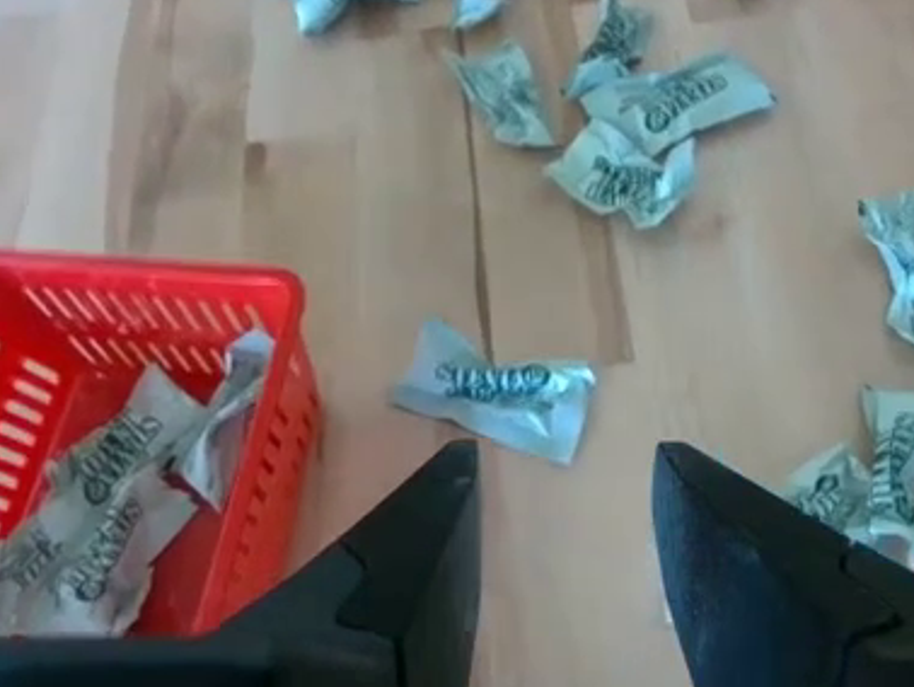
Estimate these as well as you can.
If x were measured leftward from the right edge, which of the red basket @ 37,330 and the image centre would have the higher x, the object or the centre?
the object
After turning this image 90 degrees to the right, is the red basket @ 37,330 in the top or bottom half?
top
